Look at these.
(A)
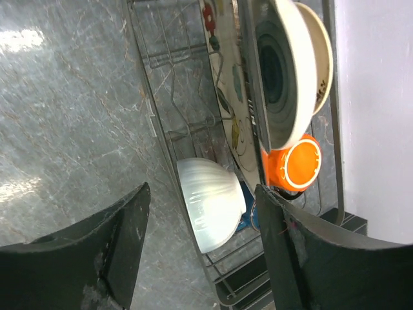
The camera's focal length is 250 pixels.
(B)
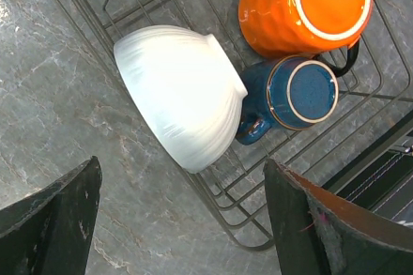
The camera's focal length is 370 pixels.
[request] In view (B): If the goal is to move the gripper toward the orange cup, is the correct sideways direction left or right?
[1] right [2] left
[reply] 1
